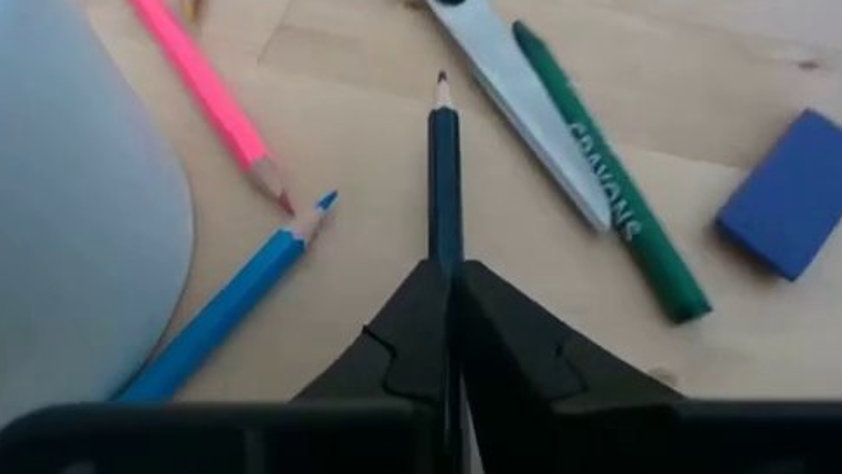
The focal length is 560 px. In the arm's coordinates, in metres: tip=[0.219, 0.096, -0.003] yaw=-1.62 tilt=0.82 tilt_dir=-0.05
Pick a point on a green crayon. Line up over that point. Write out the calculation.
Green crayon: at (615, 195)
Going straight down, the gripper lands at: (448, 308)
Gap right in the picture ≈ 0.040 m
Gap up in the picture ≈ 0.026 m
Picture right, in the arm's axes = (cos(yaw), sin(yaw)) = (cos(-1.62), sin(-1.62)) = (-0.049, -0.999)
Picture up, in the arm's axes = (-sin(yaw), cos(yaw)) = (0.999, -0.049)
Move = gap right · picture right + gap up · picture up = 0.040 · (-0.049, -0.999) + 0.026 · (0.999, -0.049) = (0.024, -0.041) m
Target = tip + move = (0.219, 0.096) + (0.024, -0.041) = (0.243, 0.055) m
Length of the move = √(0.024² + (-0.041)²) = 0.048 m
Lined up before moving (within 0.02 m)? 0.048 ≥ 0.02, so no
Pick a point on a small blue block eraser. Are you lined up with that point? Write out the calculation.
Small blue block eraser: at (799, 193)
Going straight down, the gripper lands at: (448, 308)
Gap right in the picture ≈ 0.081 m
Gap up in the picture ≈ 0.024 m
Picture right, in the arm's axes = (cos(yaw), sin(yaw)) = (cos(-1.62), sin(-1.62)) = (-0.049, -0.999)
Picture up, in the arm's axes = (-sin(yaw), cos(yaw)) = (0.999, -0.049)
Move = gap right · picture right + gap up · picture up = 0.081 · (-0.049, -0.999) + 0.024 · (0.999, -0.049) = (0.020, -0.082) m
Target = tip + move = (0.219, 0.096) + (0.020, -0.082) = (0.239, 0.014) m
Length of the move = √(0.020² + (-0.082)²) = 0.084 m
Lined up (within 0.02 m)? 0.084 ≥ 0.02, so no
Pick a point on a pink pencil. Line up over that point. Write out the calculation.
Pink pencil: at (171, 30)
Going straight down, the gripper lands at: (448, 308)
Gap right in the picture ≈ -0.075 m
Gap up in the picture ≈ 0.080 m
Picture right, in the arm's axes = (cos(yaw), sin(yaw)) = (cos(-1.62), sin(-1.62)) = (-0.049, -0.999)
Picture up, in the arm's axes = (-sin(yaw), cos(yaw)) = (0.999, -0.049)
Move = gap right · picture right + gap up · picture up = -0.075 · (-0.049, -0.999) + 0.080 · (0.999, -0.049) = (0.084, 0.071) m
Target = tip + move = (0.219, 0.096) + (0.084, 0.071) = (0.303, 0.167) m
Length of the move = √(0.084² + 0.071²) = 0.110 m
Lined up before moving (within 0.02 m)? 0.110 ≥ 0.02, so no
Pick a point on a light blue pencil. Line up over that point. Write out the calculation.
Light blue pencil: at (231, 299)
Going straight down, the gripper lands at: (448, 308)
Gap right in the picture ≈ -0.047 m
Gap up in the picture ≈ 0.002 m
Picture right, in the arm's axes = (cos(yaw), sin(yaw)) = (cos(-1.62), sin(-1.62)) = (-0.049, -0.999)
Picture up, in the arm's axes = (-sin(yaw), cos(yaw)) = (0.999, -0.049)
Move = gap right · picture right + gap up · picture up = -0.047 · (-0.049, -0.999) + 0.002 · (0.999, -0.049) = (0.004, 0.047) m
Target = tip + move = (0.219, 0.096) + (0.004, 0.047) = (0.223, 0.143) m
Length of the move = √(0.004² + 0.047²) = 0.047 m
Lined up before moving (within 0.02 m)? 0.047 ≥ 0.02, so no
